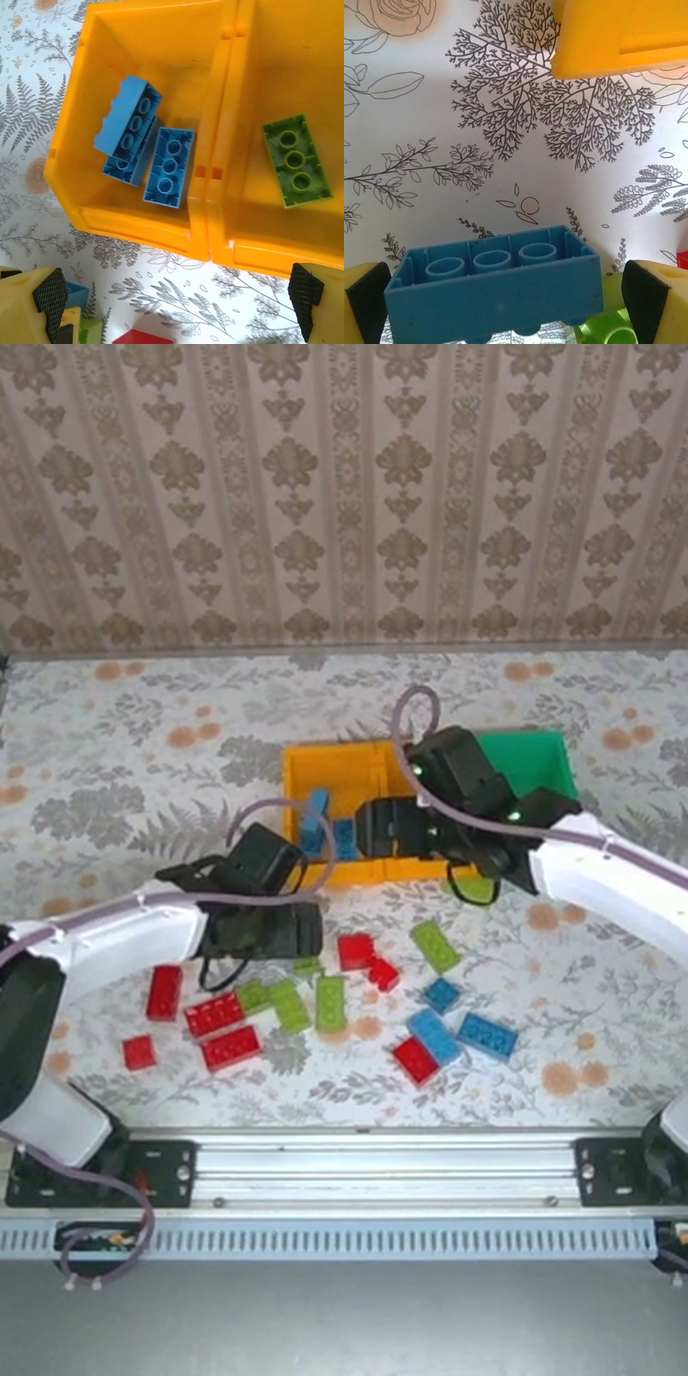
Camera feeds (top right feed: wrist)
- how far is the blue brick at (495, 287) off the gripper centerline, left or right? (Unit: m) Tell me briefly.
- From here, 0.003 metres to the left.
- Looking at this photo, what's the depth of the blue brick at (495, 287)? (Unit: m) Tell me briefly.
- 0.079 metres or so.
